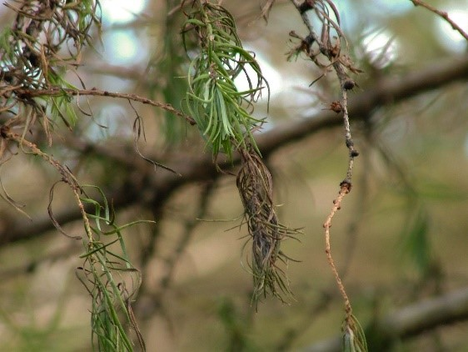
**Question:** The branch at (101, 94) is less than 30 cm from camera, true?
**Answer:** Nope

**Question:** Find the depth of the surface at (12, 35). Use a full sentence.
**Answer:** Looking through the camera, the surface at (12, 35) is about 48.6 cm away.

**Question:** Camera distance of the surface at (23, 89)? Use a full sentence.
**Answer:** The estimated depth of the surface at (23, 89) from the camera is 46.2 cm.

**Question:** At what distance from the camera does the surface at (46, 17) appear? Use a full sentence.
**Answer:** In camera coordinates, the surface at (46, 17) has a depth of 47.7 cm.

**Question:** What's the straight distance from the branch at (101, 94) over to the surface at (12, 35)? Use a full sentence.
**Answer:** The estimated distance from the surface at (12, 35) to the branch at (101, 94) is 6.6 cm.

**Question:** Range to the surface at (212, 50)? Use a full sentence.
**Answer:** The camera sees the surface at (212, 50) at a depth of 44.1 cm.

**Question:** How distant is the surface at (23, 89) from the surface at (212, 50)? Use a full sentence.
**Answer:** Measured point to point, the surface at (212, 50) and the surface at (23, 89) are 8.2 cm apart.

